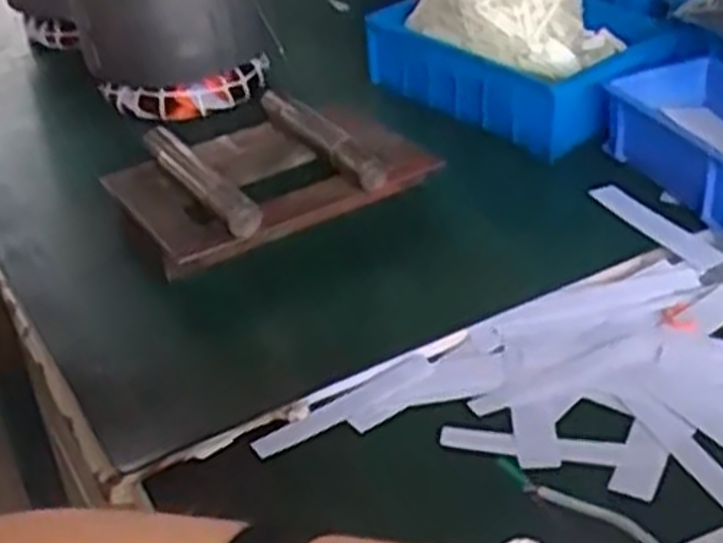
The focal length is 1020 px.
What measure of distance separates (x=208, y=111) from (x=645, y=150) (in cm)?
35.3

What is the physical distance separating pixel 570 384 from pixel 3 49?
687 mm

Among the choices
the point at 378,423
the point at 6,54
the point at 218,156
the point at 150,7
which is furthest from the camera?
the point at 6,54

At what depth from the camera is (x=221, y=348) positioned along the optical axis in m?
0.583

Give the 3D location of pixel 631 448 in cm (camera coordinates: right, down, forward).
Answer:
(13.8, 9.0, 52.6)

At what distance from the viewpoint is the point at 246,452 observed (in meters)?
0.524

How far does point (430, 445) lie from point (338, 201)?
199mm

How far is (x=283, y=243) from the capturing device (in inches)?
26.02

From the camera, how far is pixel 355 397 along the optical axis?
54.9 cm

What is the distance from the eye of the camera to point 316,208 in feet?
2.164

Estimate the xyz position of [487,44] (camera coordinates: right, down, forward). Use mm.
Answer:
(97, -176, 784)

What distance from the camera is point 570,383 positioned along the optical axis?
0.560m

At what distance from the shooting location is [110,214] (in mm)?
682

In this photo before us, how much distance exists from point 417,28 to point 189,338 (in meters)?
0.351

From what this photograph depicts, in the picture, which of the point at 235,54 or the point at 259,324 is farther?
the point at 235,54

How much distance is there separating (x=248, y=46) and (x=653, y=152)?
339 millimetres

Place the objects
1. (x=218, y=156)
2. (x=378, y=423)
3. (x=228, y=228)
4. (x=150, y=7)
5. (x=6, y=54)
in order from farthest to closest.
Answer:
1. (x=6, y=54)
2. (x=150, y=7)
3. (x=218, y=156)
4. (x=228, y=228)
5. (x=378, y=423)

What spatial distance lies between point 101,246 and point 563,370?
0.312 metres

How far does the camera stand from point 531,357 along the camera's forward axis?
22.65 inches

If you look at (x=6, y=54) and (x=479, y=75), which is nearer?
(x=479, y=75)

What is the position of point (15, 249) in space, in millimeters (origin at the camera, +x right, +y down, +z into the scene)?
(-235, -15, 683)

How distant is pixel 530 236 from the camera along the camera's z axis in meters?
0.704

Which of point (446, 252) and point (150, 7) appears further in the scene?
point (150, 7)
